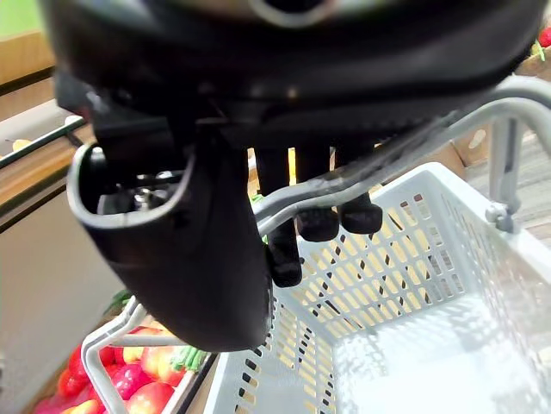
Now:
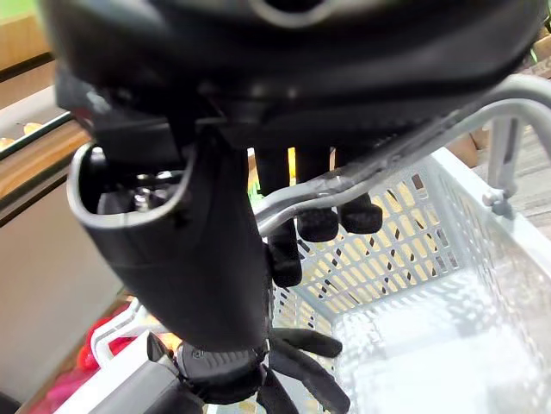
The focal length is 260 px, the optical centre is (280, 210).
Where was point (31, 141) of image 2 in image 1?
[20, 156]
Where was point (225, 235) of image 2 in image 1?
on the gripper
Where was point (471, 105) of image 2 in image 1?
on the gripper
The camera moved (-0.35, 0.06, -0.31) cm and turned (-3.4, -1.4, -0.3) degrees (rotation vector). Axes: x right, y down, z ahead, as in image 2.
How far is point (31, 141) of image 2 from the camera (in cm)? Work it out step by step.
Match in image 1: (20, 156)
Lens distortion: small
With the camera's turn undone = (20, 156) rotated by (3.4, 1.4, 0.3) degrees = (29, 140)
Shift in x = 29 - 31 = -2 px, too small to triangulate
Estimated depth ~ 53.9 cm
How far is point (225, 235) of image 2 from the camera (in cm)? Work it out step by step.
Match in image 1: it moves with the camera, so can't triangulate
Estimated depth ~ 6.3 cm
